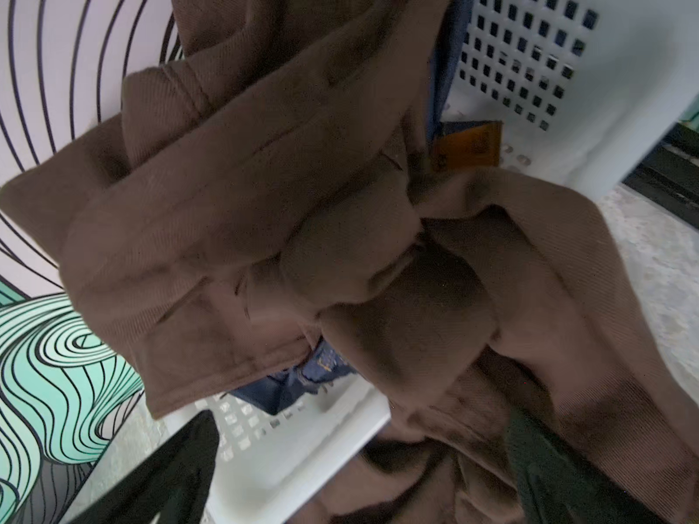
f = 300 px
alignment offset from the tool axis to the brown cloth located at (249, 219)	left 5 cm, up 5 cm
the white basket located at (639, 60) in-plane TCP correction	right 12 cm, up 10 cm
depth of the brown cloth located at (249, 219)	12 cm
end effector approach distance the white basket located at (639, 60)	8 cm
